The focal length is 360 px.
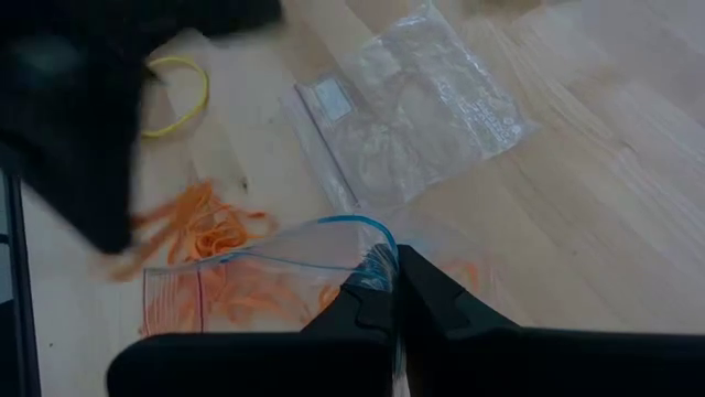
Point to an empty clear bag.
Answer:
(413, 105)

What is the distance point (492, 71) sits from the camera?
0.299m

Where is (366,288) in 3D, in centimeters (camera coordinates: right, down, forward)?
(0.3, 1.8, 7.3)

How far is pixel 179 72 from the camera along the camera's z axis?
1.317 feet

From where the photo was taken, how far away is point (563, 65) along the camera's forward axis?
0.931ft

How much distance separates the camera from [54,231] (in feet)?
1.214

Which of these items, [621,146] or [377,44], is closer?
[621,146]

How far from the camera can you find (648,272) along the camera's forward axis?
0.727 ft

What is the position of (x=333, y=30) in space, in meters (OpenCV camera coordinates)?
(-0.021, -0.174, 0.362)

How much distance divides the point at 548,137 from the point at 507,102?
0.043 metres

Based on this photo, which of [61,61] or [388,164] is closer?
[61,61]

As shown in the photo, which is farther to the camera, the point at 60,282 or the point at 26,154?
the point at 60,282

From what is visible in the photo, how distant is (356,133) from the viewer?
0.312 m

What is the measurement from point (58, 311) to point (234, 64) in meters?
0.297

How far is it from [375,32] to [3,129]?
299 millimetres

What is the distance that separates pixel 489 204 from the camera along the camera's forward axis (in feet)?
0.859

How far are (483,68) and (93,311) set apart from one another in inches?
16.16

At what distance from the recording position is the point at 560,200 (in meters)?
0.250
